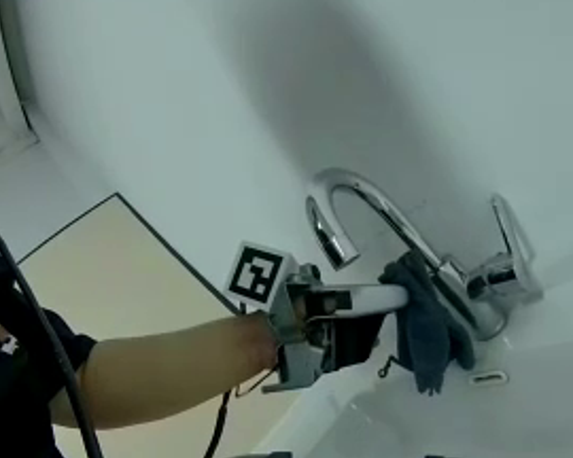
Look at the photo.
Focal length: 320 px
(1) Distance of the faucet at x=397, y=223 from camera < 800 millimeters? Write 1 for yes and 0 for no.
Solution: 1
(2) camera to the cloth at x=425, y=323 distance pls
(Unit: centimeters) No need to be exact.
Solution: 28
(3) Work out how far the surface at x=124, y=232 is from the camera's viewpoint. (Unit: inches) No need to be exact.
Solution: 49
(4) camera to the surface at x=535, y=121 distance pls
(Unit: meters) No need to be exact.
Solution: 0.24
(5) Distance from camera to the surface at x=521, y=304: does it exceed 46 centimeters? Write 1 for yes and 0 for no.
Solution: 0
